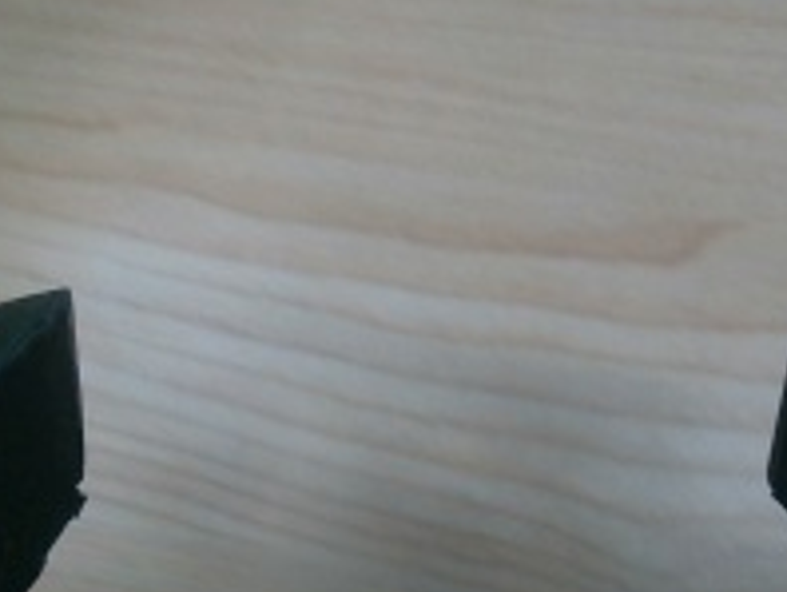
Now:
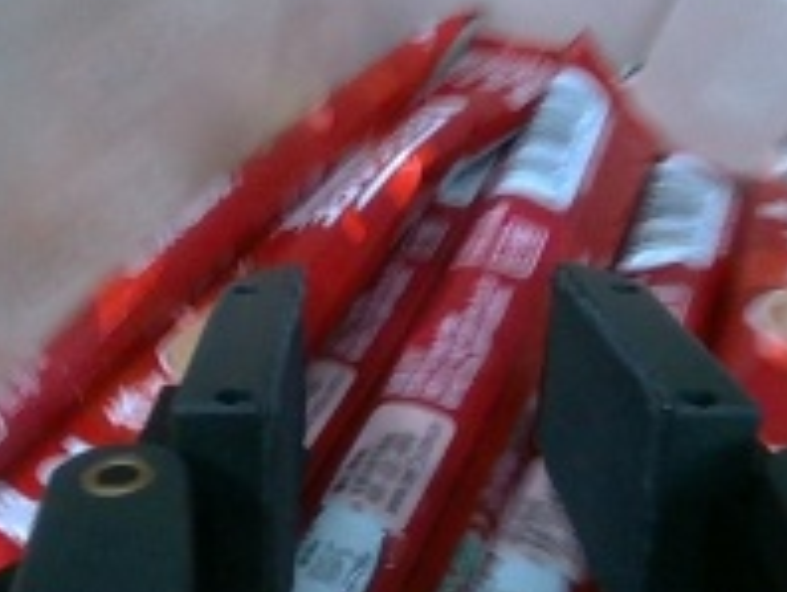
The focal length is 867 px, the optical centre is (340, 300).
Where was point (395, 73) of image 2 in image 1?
out of view
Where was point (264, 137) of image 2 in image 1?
out of view
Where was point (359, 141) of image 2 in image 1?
out of view
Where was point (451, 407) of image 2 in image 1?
out of view
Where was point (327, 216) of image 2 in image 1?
out of view
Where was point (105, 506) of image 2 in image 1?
on the gripper
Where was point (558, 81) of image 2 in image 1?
out of view
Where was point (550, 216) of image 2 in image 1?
out of view
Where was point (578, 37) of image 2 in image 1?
out of view
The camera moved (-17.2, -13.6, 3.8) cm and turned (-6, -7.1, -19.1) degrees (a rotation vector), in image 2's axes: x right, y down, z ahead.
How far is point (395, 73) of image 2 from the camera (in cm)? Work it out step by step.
In image 1: out of view, so can't triangulate
Estimated depth ≈ 15.2 cm
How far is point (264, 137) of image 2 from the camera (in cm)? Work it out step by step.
In image 1: out of view, so can't triangulate
Estimated depth ≈ 14.4 cm
